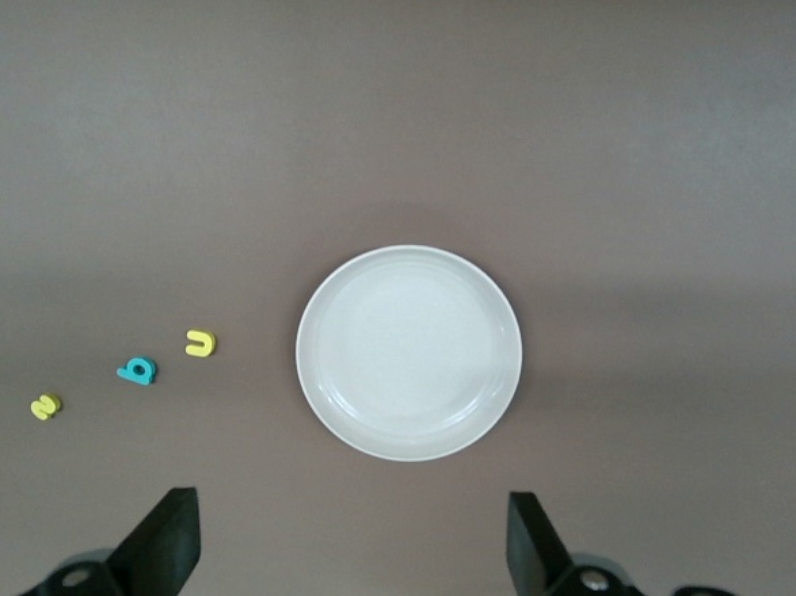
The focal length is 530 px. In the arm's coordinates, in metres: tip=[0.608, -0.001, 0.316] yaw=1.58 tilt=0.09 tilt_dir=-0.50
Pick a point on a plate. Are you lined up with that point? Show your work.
Plate: at (408, 343)
Where the gripper would land: (392, 310)
Error right in the image ≈ 0.014 m
Error up in the image ≈ -0.031 m
Image right, in the arm's axes = (cos(yaw), sin(yaw)) = (cos(1.58), sin(1.58)) = (-0.009, 1.000)
Image up, in the arm's axes = (-sin(yaw), cos(yaw)) = (-1.000, -0.009)
Move = error right · image right + error up · image up = 0.014 · (-0.009, 1.000) + (-0.031) · (-1.000, -0.009) = (0.031, 0.014) m
New position = tip + move = (0.608, -0.001) + (0.031, 0.014) = (0.639, 0.013) m
Distance to move = √(0.031² + 0.014²) = 0.034 m
Lined up (within 0.02 m)? 0.034 ≥ 0.02, so no
